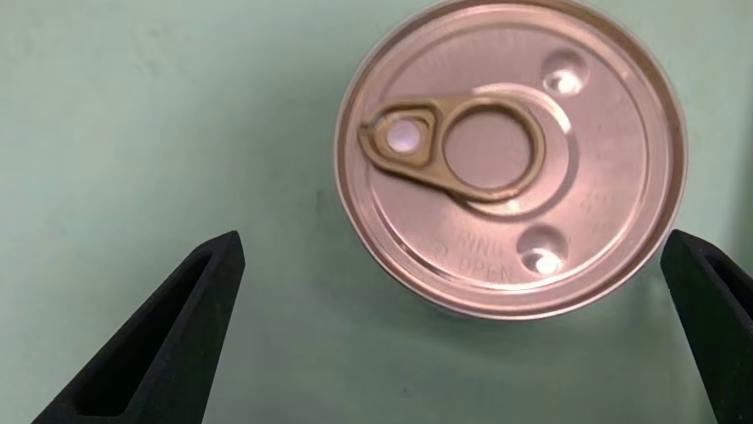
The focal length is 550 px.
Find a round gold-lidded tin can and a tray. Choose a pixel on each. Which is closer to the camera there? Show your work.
Round gold-lidded tin can: at (510, 131), depth ≈ 10.8 cm
Tray: at (99, 100), depth ≈ 15.4 cm
Compare the depths: 10.8 < 15.4
Closer to the camera: round gold-lidded tin can
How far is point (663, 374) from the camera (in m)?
0.13
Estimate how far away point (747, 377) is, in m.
0.09
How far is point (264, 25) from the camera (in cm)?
15.5
